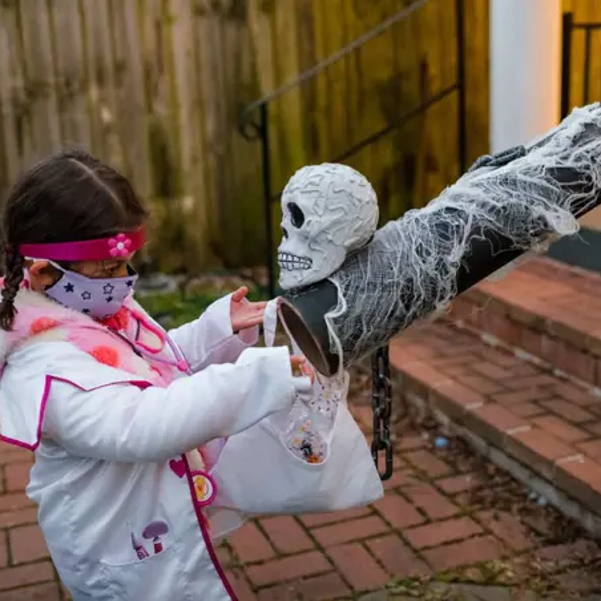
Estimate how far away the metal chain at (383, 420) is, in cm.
144.1
